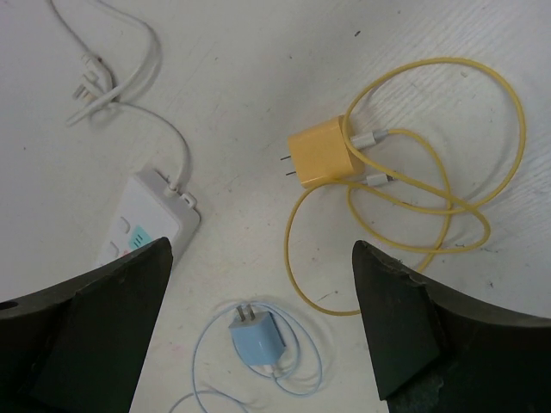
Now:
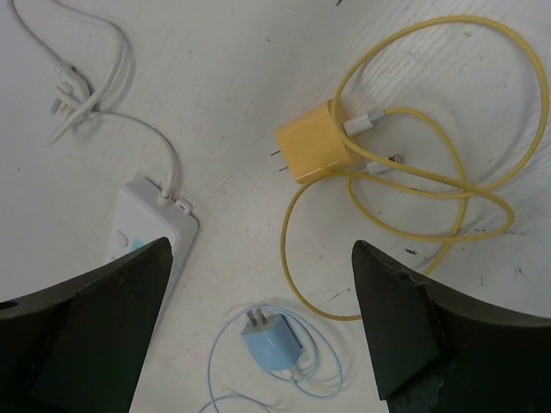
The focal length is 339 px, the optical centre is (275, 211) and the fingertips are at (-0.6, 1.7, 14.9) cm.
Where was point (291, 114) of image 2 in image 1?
[302, 125]
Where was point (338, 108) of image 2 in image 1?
[348, 124]
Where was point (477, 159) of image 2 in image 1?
[462, 182]
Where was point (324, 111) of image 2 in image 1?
[334, 125]
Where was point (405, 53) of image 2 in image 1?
[410, 84]
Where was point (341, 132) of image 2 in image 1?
[348, 145]
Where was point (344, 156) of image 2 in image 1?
[348, 166]
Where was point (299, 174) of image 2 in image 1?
[305, 178]
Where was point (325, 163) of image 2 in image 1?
[330, 171]
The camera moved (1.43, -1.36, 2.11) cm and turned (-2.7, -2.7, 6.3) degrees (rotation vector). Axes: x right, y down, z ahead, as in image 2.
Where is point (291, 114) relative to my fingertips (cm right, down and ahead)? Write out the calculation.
In image 1: (302, 125)
Lens distortion: small
With the camera's turn undone = (302, 125) rotated by (2.7, 2.7, -6.3) degrees = (308, 104)
Disparity in x = 308 - 291 = 17 px
Pixels from centre = 308 - 275 = 33 px
Depth = (focal length * move right - pixels from centre * move ahead) / disparity = (339 * 1.43 - 33 * 2.11) / 17 = (484.77 - 69.63) / 17 = 415.14 / 17 = 24.4 cm
Right of the camera = (x - centre x) * depth / focal length = (291 - 275) * 24.4 / 339 = 1.2 cm
Down from the camera = (y - centre y) * depth / focal length = (114 - 211) * 24.4 / 339 = -7.0 cm
Offset = (right, down, depth) - fingertips = (1.2, -7.0, 24.4) - (-0.6, 1.7, 14.9) = (1.8, -8.7, 9.5) cm
Between the fingers? no
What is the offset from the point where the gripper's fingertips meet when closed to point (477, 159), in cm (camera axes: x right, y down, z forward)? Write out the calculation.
In image 1: (462, 182)
Lens distortion: small
With the camera's turn undone = (462, 182) rotated by (2.7, 2.7, -6.3) degrees = (479, 143)
Disparity in y = 143 - 159 = -16 px
Pixels from centre = 143 - 211 = -68 px
Depth = (focal length * move down - pixels from centre * move ahead) / disparity = (339 * (-1.36) - (-68) * 2.11) / (-16) = (-461.04 - (-143.48)) / (-16) = -317.56 / (-16) = 19.8 cm
Right of the camera = (x - centre x) * depth / focal length = (477 - 275) * 19.8 / 339 = 11.8 cm
Down from the camera = (y - centre y) * depth / focal length = (159 - 211) * 19.8 / 339 = -3.0 cm
Offset = (right, down, depth) - fingertips = (11.8, -3.0, 19.8) - (-0.6, 1.7, 14.9) = (12.4, -4.7, 4.9) cm
Between the fingers? no
